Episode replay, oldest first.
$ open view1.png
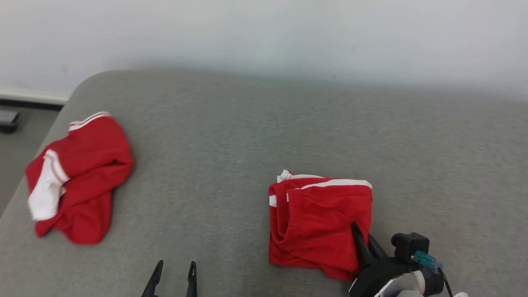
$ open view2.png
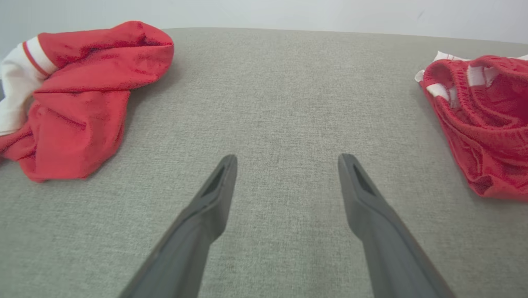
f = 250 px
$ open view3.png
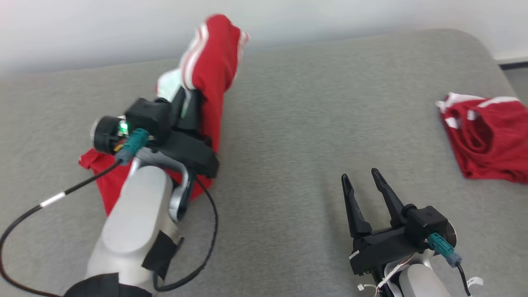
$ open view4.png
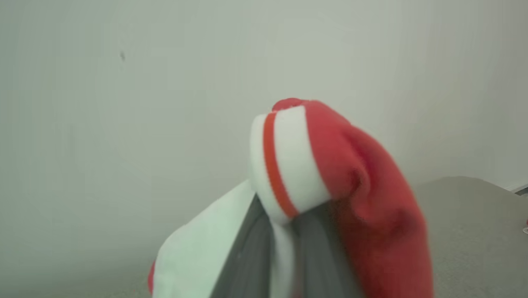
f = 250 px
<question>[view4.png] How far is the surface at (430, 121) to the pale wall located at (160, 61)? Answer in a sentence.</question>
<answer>The distance is about 65.4 centimetres.</answer>
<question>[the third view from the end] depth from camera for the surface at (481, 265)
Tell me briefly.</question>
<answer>Roughly 14.1 centimetres.</answer>
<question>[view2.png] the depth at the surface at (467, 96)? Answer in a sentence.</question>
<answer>It's roughly 19.0 centimetres from the lens.</answer>
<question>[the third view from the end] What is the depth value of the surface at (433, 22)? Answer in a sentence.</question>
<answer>The depth is 55.8 centimetres.</answer>
